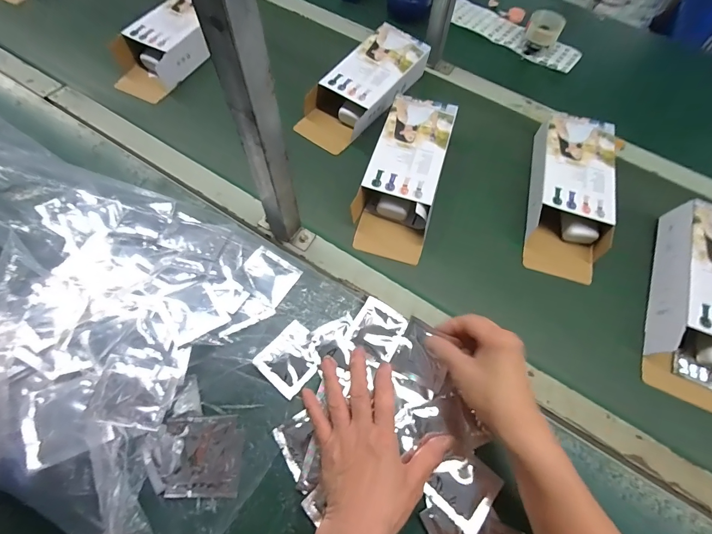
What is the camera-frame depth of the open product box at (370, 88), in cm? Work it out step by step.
Edges: (306, 139), (412, 36)
Actual size across the line of sight ~ 25.2 cm
Size in the image = sqrt((412 - 306)**2 + (139 - 36)**2) = 148 px
Focal length ~ 350 px
Depth = focal length * actual size / size in the image = 350 * 25.2 / 148 = 59.6 cm
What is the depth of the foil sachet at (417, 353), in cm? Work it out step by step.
Edges: (394, 352), (448, 380)
Actual size across the line of sight ~ 7.1 cm
Size in the image = sqrt((448 - 394)**2 + (380 - 352)**2) = 61 px
Depth = focal length * actual size / size in the image = 350 * 7.1 / 61 = 40.7 cm
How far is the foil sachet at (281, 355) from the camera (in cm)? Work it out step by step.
Edges: (310, 332), (265, 378)
Actual size across the line of sight ~ 7.7 cm
Size in the image = sqrt((310 - 265)**2 + (378 - 332)**2) = 64 px
Depth = focal length * actual size / size in the image = 350 * 7.7 / 64 = 42.1 cm
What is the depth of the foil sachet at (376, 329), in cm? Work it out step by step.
Edges: (392, 308), (365, 351)
Actual size across the line of sight ~ 6.4 cm
Size in the image = sqrt((392 - 365)**2 + (351 - 308)**2) = 51 px
Depth = focal length * actual size / size in the image = 350 * 6.4 / 51 = 43.9 cm
